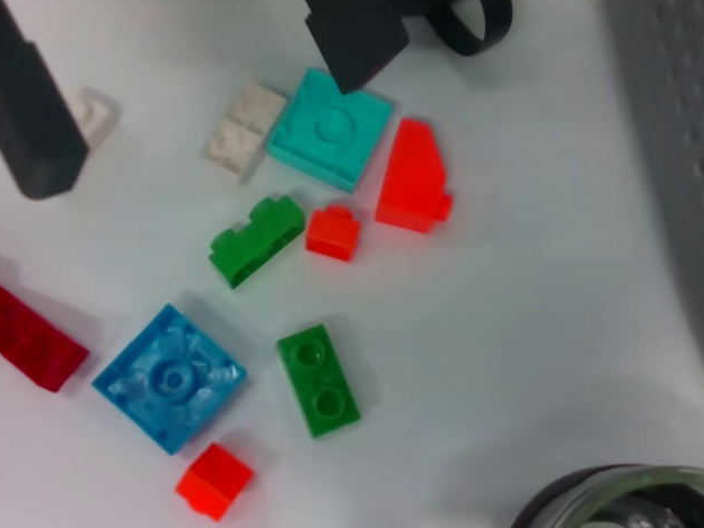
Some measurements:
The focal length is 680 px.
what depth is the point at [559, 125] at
~24.2 cm
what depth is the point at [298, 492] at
~20.3 cm
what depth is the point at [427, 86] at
~24.3 cm
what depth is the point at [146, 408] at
~19.7 cm
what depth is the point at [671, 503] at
~19.0 cm
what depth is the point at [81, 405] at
~20.5 cm
